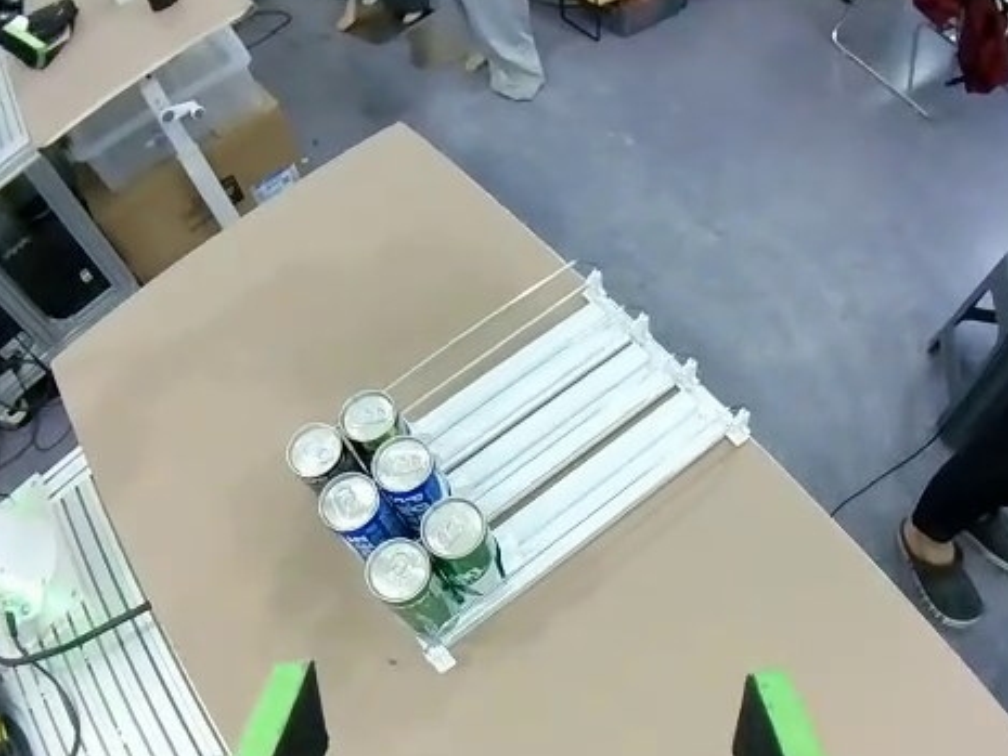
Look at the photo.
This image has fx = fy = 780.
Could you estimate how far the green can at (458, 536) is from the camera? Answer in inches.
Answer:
Approximately 23.7 in.
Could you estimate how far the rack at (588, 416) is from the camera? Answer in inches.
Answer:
Approximately 30.9 in.
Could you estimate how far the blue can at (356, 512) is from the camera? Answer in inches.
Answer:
Approximately 24.5 in.
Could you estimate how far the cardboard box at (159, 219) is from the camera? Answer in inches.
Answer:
Approximately 76.3 in.
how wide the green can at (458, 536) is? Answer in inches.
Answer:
Roughly 1.9 in.
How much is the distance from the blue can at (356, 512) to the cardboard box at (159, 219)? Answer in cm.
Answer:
173.2 cm
